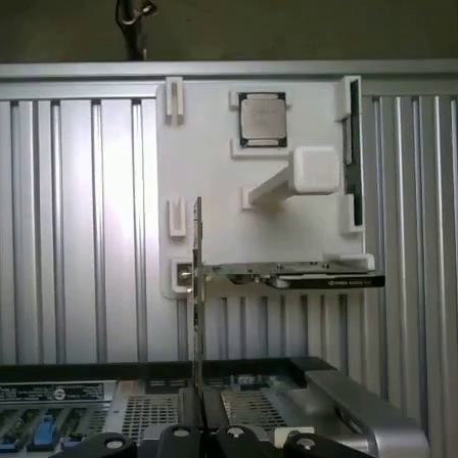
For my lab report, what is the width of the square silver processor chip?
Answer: 4.4 centimeters.
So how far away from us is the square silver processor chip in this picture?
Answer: 37.6 centimeters.
